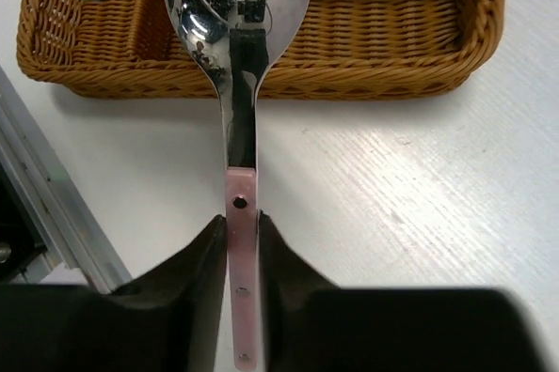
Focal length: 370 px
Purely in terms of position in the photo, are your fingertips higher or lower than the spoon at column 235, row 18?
Lower.
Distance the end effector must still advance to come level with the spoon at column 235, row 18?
Approx. 3 cm.
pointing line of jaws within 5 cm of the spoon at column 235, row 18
Nope.
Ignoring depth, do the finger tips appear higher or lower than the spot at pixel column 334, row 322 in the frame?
Higher.
